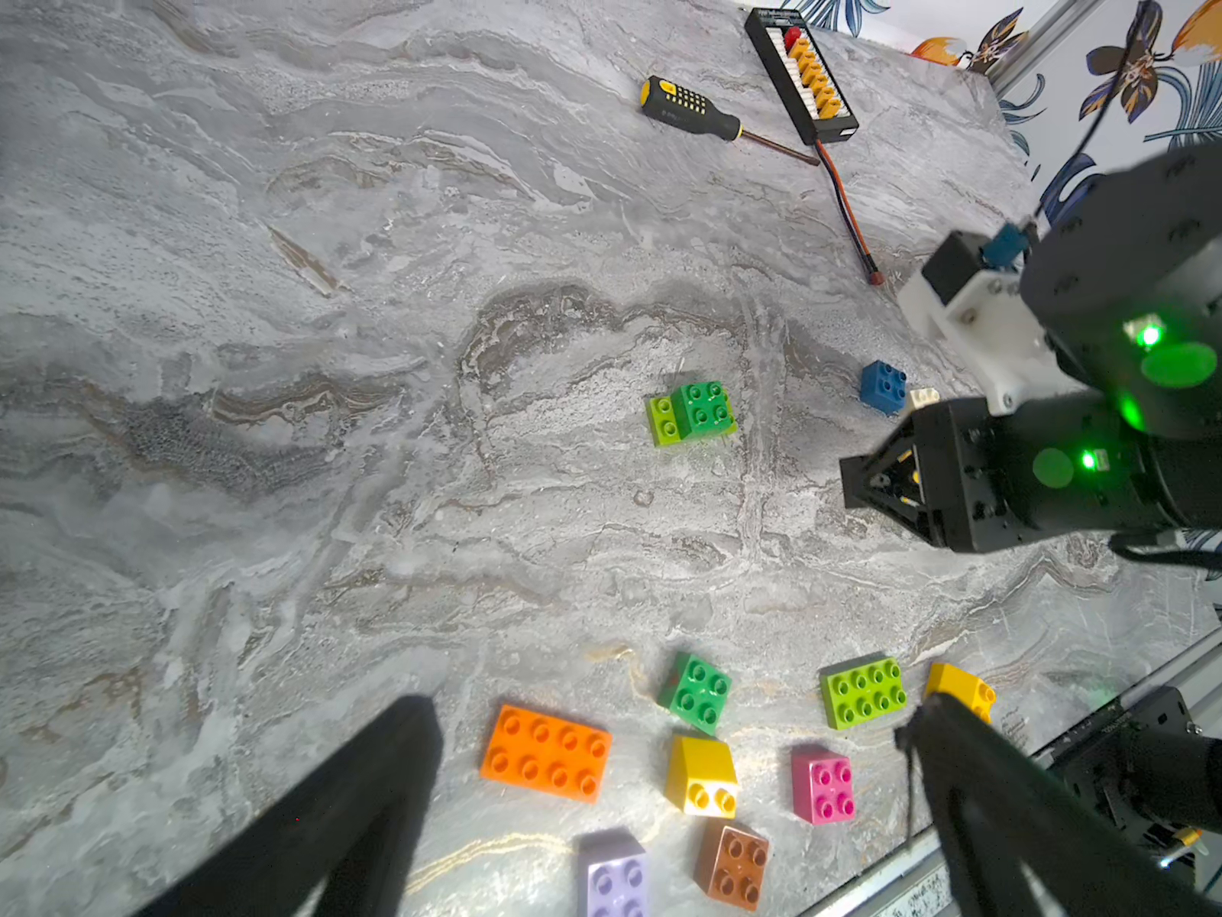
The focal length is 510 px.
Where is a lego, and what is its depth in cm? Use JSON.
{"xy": [545, 753], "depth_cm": 27.1}
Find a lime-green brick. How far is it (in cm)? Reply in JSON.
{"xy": [861, 692], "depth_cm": 35.4}
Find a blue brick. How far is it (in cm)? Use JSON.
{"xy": [881, 390], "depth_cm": 43.5}
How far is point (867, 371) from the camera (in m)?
0.447
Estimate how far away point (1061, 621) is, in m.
0.467
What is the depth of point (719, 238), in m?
0.433
